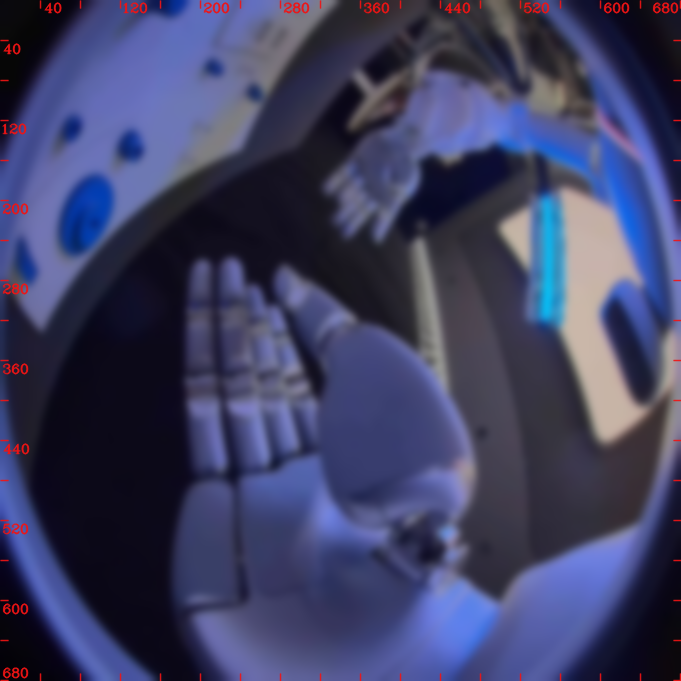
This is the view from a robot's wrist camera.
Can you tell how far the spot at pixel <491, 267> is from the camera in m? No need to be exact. 1.5 meters
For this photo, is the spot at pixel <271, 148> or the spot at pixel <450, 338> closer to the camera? the spot at pixel <271, 148>
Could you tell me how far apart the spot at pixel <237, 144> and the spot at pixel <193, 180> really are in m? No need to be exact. 0.1 meters
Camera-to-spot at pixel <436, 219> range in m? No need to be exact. 2.4 meters
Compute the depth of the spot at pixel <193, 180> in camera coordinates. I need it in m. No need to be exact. 0.2 meters
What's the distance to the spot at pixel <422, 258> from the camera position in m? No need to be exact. 2.4 meters
